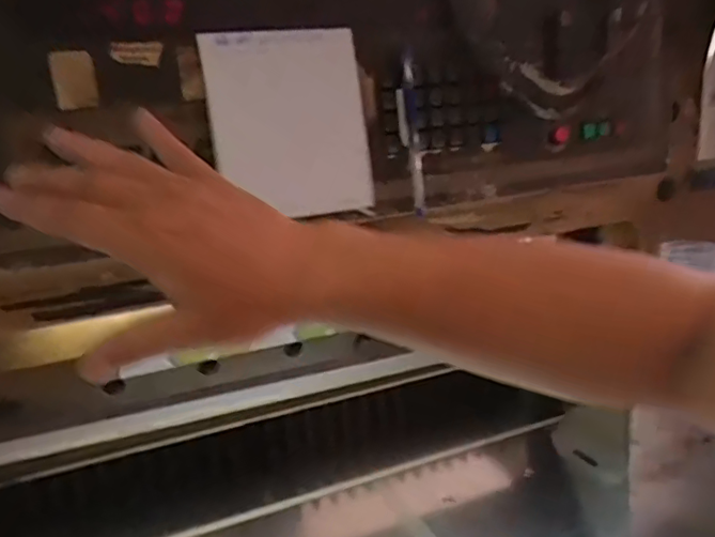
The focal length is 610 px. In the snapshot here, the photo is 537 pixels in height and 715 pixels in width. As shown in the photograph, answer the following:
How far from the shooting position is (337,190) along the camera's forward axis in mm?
525

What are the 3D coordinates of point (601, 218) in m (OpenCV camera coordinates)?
(0.277, -0.057, 0.698)

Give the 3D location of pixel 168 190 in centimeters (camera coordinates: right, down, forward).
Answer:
(-10.3, -4.2, 33.5)

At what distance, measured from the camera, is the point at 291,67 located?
492 mm

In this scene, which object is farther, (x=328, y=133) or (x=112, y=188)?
(x=328, y=133)

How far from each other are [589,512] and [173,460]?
21.31 inches

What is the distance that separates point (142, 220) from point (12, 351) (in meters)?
0.305

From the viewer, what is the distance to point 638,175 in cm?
65.3

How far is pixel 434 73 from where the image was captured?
1.778ft

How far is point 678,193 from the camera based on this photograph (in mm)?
735

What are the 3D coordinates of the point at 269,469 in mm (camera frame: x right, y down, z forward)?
(-125, 285, 872)

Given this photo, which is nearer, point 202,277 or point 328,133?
point 202,277

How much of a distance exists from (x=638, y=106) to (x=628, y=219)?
0.419ft

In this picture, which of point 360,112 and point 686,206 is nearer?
point 360,112

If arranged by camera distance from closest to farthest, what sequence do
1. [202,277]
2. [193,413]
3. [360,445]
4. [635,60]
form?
[202,277]
[635,60]
[193,413]
[360,445]

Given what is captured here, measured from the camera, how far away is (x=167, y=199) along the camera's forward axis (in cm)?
33.0

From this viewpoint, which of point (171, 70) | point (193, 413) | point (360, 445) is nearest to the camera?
point (171, 70)

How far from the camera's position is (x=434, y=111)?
0.540 m

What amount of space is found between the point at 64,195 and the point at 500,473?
2.842 ft

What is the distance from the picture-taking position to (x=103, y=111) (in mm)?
447

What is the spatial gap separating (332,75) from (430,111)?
94 mm

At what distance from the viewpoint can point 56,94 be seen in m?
0.433

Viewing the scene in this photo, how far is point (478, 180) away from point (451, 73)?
101mm
